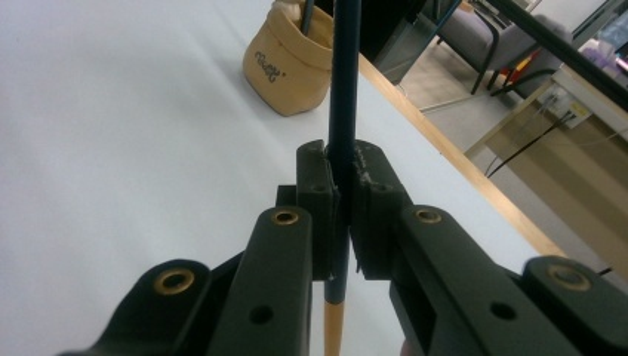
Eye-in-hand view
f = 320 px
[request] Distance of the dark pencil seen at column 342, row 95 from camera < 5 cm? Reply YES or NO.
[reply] NO
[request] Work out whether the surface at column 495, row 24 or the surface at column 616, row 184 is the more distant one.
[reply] The surface at column 495, row 24
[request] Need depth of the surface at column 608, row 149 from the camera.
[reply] 118.1 cm
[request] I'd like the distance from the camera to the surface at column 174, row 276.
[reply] 6.2 cm
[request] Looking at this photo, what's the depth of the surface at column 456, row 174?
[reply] 38.9 cm
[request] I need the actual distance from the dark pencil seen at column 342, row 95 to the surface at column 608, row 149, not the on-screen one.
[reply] 153.4 cm
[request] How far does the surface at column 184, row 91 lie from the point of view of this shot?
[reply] 26.1 cm
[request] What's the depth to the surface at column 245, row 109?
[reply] 28.2 cm
